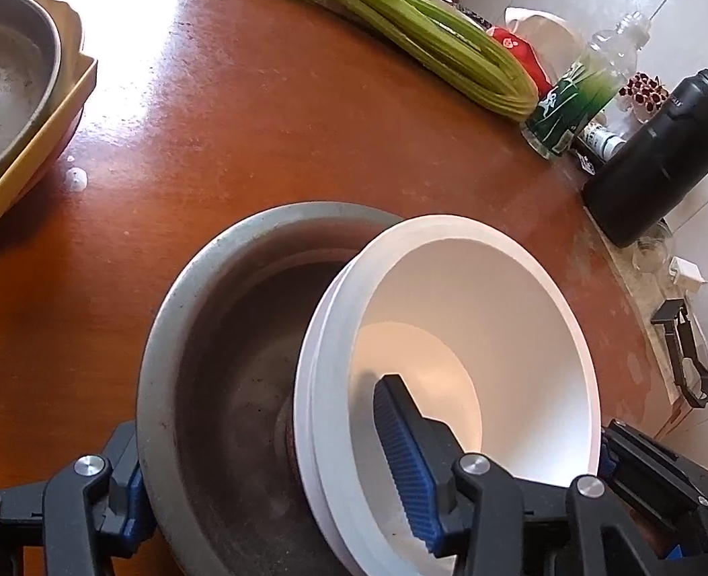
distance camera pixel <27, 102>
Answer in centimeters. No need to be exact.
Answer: Approximately 11 centimeters
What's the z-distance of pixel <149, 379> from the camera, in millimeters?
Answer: Approximately 77 millimeters
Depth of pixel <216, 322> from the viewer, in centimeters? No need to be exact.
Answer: Approximately 10 centimeters
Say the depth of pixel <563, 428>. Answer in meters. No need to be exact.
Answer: Approximately 0.13 meters
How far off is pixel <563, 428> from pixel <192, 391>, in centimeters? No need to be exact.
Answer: Approximately 12 centimeters
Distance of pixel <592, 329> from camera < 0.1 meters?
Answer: No
